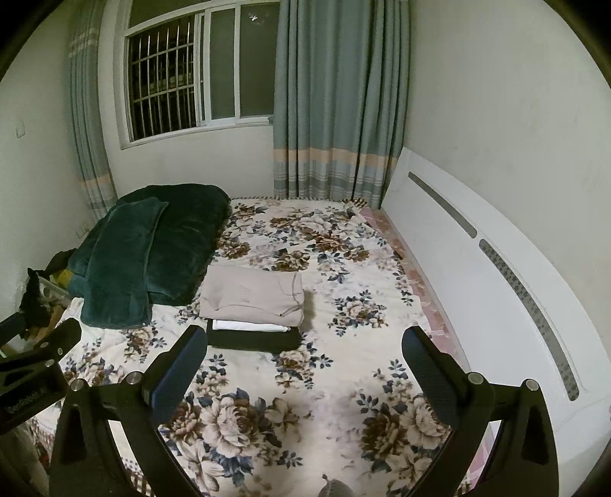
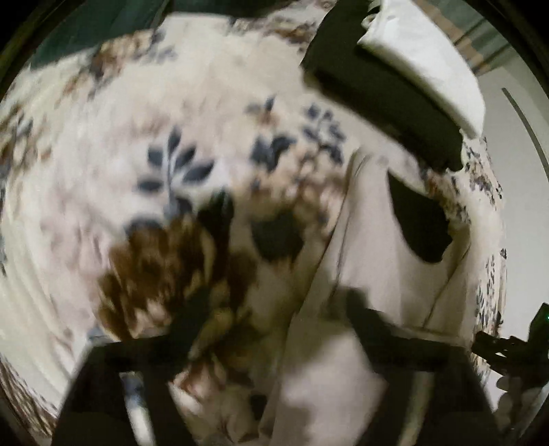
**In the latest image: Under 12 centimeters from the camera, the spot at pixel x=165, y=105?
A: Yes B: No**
B

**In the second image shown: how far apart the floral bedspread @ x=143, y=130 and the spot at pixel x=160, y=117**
2.1 centimeters

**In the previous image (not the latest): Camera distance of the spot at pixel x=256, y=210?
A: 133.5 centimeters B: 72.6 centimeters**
A

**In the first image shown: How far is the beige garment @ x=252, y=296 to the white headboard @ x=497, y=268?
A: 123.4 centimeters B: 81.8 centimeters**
B

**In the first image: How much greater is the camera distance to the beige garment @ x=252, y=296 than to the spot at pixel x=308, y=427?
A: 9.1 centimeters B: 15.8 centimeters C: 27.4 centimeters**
B

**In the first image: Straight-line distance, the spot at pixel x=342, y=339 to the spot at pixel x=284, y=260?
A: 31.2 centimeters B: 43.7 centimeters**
B

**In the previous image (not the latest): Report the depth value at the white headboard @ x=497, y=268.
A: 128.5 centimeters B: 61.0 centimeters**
B

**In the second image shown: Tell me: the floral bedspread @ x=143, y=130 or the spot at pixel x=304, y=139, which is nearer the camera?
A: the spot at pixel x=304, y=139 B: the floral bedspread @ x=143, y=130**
B

